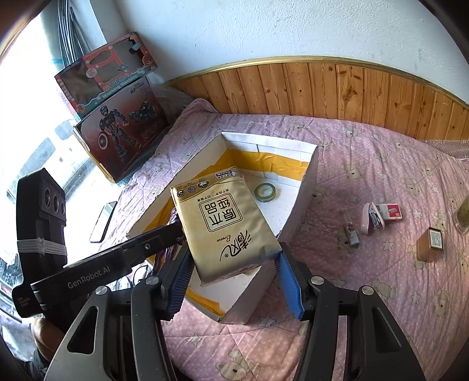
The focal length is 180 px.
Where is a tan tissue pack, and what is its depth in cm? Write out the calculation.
Location: (230, 237)
Opposite edges: (186, 237), (260, 211)
Apparent span = √((260 - 186)² + (237 - 211)²) = 78 px
Actual span ≈ 5.0 cm
Distance from the camera = focal length × actual span / apparent span = 180 × 5.0 / 78 = 11.5 cm
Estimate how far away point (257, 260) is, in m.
0.101
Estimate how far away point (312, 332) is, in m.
0.046
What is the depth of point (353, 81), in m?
0.381
